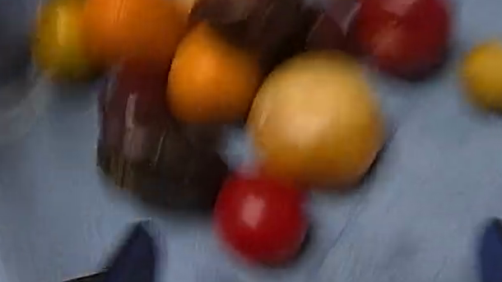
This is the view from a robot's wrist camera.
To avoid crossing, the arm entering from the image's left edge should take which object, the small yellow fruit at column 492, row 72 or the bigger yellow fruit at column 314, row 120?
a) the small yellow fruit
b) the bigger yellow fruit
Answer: b)
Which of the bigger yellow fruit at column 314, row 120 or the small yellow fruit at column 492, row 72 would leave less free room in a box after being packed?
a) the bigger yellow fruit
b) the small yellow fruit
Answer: a)
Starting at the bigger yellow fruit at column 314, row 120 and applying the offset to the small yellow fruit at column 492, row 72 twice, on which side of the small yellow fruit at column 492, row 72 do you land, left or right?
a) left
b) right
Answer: b)
